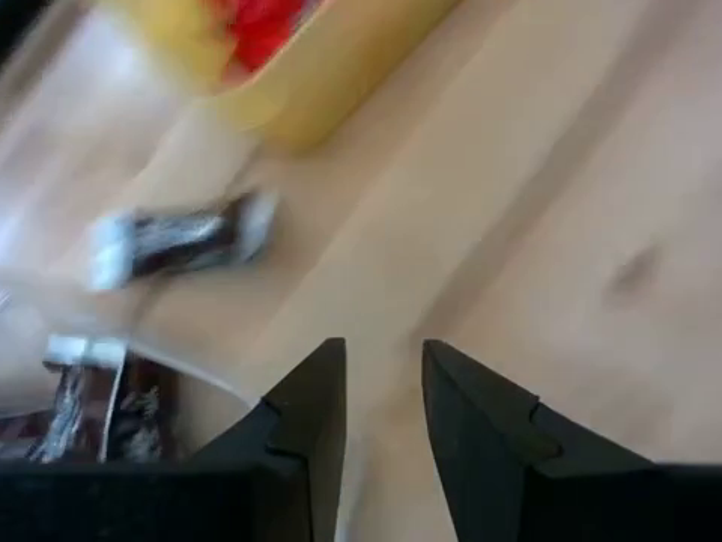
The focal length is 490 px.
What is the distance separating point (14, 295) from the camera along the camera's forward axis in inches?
7.90

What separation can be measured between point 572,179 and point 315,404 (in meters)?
0.139

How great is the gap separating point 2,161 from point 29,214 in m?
0.030

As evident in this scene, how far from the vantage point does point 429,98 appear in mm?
185

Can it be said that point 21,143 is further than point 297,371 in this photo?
Yes

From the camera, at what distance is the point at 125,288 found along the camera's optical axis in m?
0.193

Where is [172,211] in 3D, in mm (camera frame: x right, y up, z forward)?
(-77, 24, 195)

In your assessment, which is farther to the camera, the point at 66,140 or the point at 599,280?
the point at 66,140

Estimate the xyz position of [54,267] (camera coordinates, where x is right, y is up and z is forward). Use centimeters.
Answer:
(-12.9, 0.2, 20.0)

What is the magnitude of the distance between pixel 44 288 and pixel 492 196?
18.5 cm

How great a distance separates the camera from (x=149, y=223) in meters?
0.195

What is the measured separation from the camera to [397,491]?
0.168 m

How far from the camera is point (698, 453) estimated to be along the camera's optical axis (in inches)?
6.18

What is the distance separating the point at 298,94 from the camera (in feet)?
0.498

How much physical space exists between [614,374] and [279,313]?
0.118m

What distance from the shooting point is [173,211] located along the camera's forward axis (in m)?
0.194

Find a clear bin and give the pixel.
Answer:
(8, 378)

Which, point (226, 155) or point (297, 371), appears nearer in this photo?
point (297, 371)
